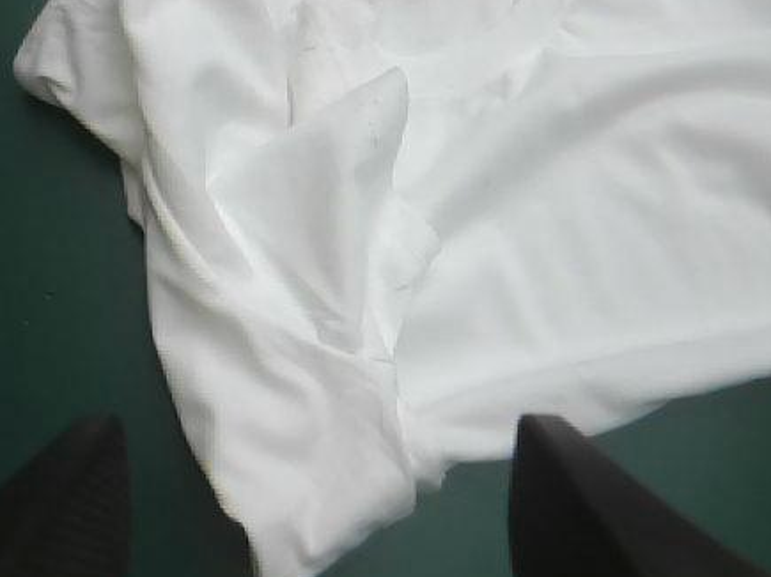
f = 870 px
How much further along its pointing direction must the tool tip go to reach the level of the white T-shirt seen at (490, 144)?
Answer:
Approx. 284 mm.
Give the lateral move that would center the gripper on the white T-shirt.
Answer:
About 78 mm to the right, I think.
